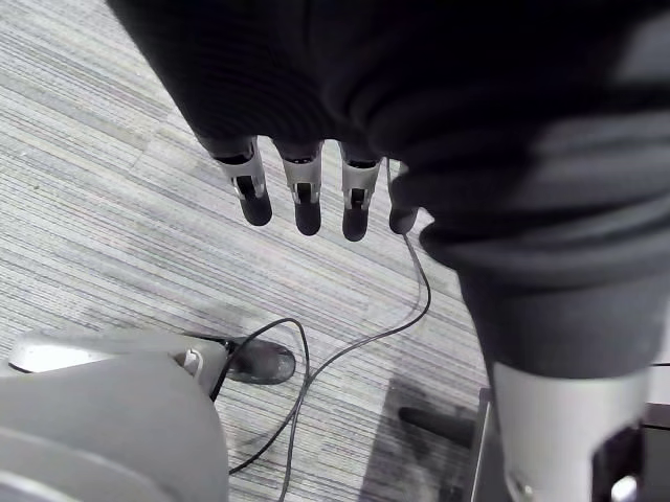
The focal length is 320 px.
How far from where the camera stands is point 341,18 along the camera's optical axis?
47mm

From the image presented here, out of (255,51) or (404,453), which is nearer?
(255,51)

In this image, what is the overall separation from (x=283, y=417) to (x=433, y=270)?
39.2 cm

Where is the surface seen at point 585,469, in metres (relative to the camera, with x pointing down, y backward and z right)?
(0.040, -0.060, 0.047)

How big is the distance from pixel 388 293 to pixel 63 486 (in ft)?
1.82

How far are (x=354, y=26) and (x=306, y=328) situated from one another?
51.8 centimetres

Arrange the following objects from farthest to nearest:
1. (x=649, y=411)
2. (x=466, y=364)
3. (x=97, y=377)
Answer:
(x=466, y=364) → (x=649, y=411) → (x=97, y=377)

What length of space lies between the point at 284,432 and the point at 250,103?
1.701 feet

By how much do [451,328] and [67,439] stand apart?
0.61m

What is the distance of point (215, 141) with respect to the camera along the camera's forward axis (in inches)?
3.81

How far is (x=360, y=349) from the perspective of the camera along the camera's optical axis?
55.8 centimetres

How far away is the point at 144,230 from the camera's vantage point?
1.664 feet

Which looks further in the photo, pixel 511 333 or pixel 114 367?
pixel 114 367

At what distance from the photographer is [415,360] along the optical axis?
0.58 m

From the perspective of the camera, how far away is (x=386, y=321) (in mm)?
585

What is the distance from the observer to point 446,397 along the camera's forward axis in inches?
22.89

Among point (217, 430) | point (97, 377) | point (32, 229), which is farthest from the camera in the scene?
point (32, 229)

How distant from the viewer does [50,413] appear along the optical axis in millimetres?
90

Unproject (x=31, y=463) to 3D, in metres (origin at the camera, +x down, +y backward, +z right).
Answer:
(0.046, -0.069, -0.072)

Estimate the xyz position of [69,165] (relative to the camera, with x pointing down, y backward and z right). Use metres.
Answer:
(-0.161, -0.499, -0.446)

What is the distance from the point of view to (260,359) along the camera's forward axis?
0.48 metres

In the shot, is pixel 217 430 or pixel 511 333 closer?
pixel 511 333

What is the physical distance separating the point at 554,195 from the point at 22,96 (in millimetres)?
772
